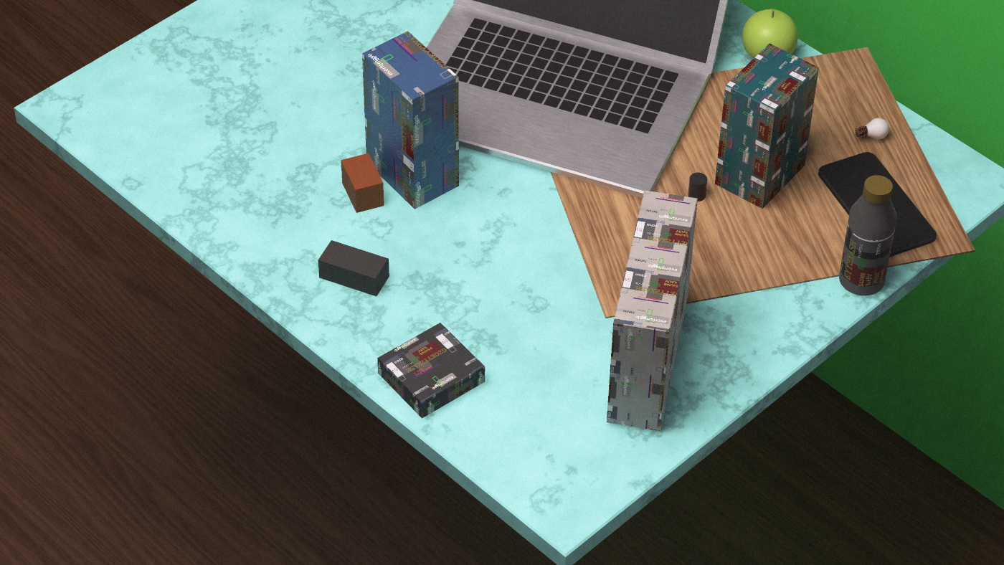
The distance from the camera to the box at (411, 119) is 2.7 m.
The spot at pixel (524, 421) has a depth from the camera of 2.5 m.
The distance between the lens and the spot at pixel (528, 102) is 2.9 m.
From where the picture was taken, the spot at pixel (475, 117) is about 2.8 m away.
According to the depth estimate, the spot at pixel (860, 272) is 2.6 m from the camera.
